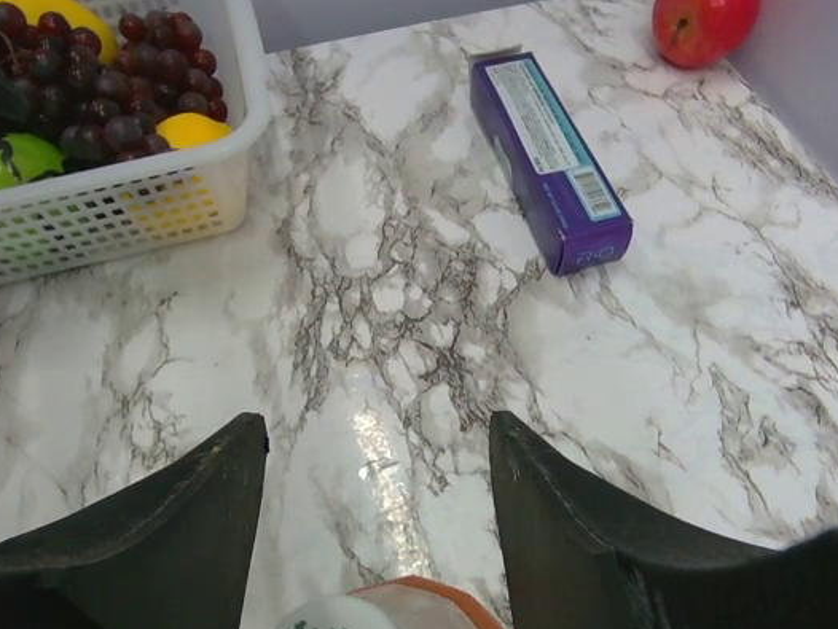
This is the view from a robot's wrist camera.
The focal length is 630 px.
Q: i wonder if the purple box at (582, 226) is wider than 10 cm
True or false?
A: false
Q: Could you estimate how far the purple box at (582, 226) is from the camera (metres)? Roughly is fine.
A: 0.39 m
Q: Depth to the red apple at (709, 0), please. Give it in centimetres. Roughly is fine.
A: 48 cm
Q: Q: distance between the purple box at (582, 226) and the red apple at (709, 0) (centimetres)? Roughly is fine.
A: 24 cm
